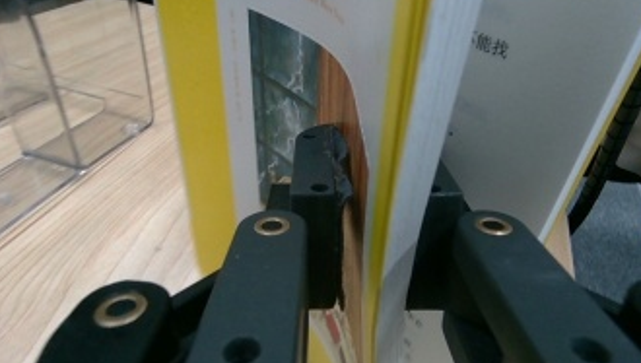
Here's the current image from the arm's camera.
Tell me the distance between the camera and the surface at 451,243. Give it in centimetres. Roughly is fine. Answer in a sentence.

The photo places the surface at 451,243 at a depth of 8 centimeters.

How far off is the surface at 583,348 from whoever took this picture (centimetres)? Roughly is fine. Answer in a sentence.

The depth of the surface at 583,348 is 5 centimeters.

which of the surface at 296,272 and the surface at 39,276 does the camera see from farther away
Answer in a sentence.

Given the surface at 296,272 and the surface at 39,276, the farther one from the lens is the surface at 39,276.

Depth estimate for the surface at 65,121, please. Give it in centimetres. Roughly is fine. Answer in a sentence.

The distance from the camera to the surface at 65,121 comes out to 27 centimeters.

The surface at 583,348 and the surface at 296,272: distance (centimetres)? Roughly is fine. Answer in a sentence.

The Euclidean distance from the surface at 583,348 to the surface at 296,272 measures 4 centimeters.

